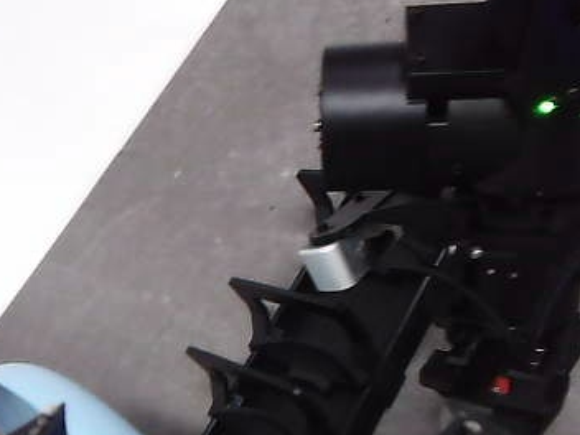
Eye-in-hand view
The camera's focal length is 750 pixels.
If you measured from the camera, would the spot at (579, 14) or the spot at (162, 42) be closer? the spot at (579, 14)
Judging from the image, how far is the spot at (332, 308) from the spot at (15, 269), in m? about 0.453 metres
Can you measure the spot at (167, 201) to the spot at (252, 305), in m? about 0.248 metres
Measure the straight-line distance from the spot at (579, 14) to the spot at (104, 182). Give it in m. about 0.658 metres
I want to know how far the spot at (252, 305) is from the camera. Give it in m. about 0.529 metres
